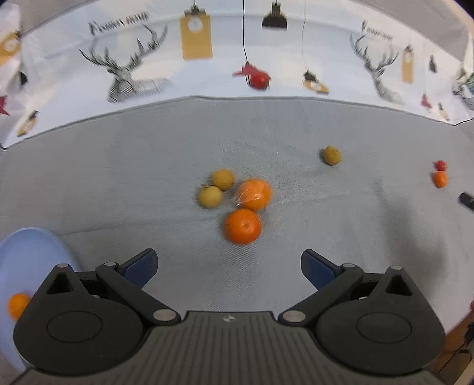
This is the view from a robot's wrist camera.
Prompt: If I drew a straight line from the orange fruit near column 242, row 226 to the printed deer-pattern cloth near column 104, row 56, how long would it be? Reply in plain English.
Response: That's roughly 428 mm.

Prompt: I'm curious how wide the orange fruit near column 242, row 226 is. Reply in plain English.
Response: Close to 37 mm.

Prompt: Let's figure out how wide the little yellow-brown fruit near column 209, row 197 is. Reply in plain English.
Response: Roughly 26 mm.

